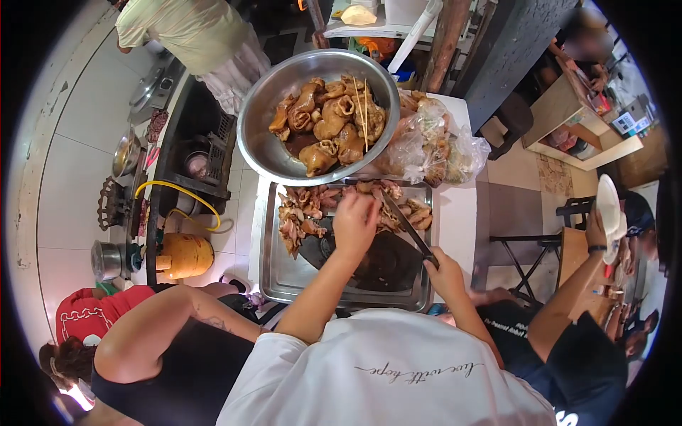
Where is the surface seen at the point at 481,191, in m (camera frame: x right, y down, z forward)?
(0.936, -0.204, 1.212)

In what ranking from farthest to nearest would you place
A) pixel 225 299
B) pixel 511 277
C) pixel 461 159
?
1. pixel 511 277
2. pixel 225 299
3. pixel 461 159

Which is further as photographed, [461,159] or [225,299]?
[225,299]

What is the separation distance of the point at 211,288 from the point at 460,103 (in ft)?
5.71

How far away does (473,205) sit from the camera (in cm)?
49.3

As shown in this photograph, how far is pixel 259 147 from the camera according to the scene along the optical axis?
0.54 metres

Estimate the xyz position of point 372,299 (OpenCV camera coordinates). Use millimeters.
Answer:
(80, 195, 521)

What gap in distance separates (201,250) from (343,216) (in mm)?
1282

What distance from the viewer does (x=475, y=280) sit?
1.15 metres

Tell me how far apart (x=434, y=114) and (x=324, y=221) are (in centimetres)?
38.6

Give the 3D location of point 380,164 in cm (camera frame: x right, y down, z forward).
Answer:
(9.6, -14.0, 50.7)

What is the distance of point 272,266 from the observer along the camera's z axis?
1.810 ft

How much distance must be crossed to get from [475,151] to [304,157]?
42.0 centimetres

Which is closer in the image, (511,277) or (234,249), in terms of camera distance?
(511,277)

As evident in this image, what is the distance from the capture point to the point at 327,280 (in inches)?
14.43

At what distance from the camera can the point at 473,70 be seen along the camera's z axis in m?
0.47

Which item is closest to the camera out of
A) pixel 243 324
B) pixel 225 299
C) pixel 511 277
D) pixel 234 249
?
pixel 243 324

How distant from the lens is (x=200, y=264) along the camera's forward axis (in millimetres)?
1227

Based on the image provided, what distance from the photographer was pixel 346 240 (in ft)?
1.23

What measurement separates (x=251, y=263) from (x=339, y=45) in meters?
1.47

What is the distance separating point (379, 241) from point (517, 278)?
1.22m

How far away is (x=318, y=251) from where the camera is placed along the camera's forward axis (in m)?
0.53

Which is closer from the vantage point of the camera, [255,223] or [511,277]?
[255,223]
